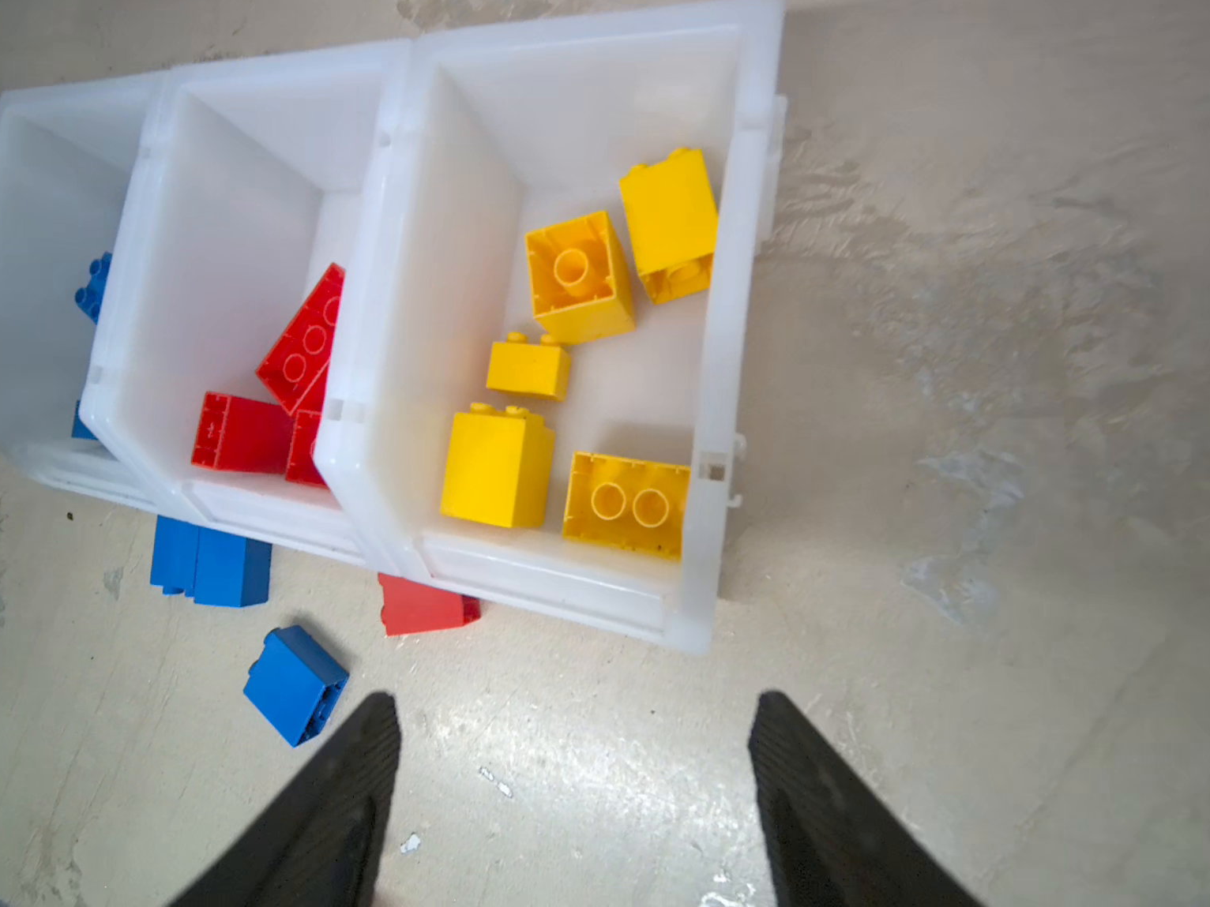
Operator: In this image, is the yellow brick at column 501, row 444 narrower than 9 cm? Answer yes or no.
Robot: Yes.
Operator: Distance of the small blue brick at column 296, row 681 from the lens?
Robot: 24.6 cm.
